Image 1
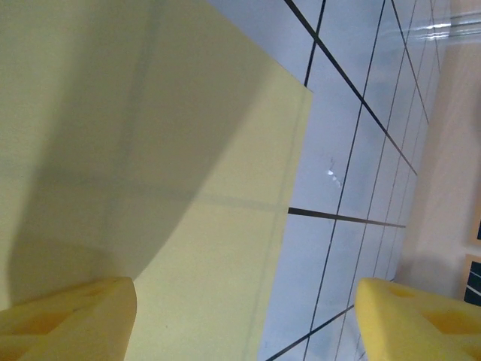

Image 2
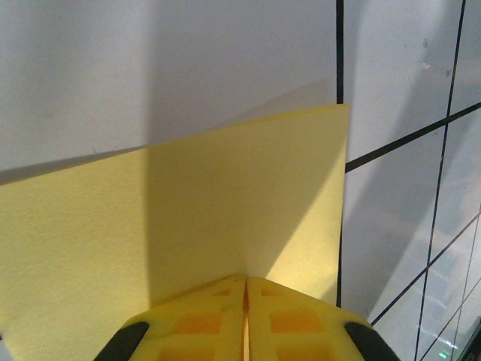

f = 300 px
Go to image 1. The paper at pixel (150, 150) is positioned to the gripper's left.
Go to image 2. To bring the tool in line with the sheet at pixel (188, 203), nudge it left.
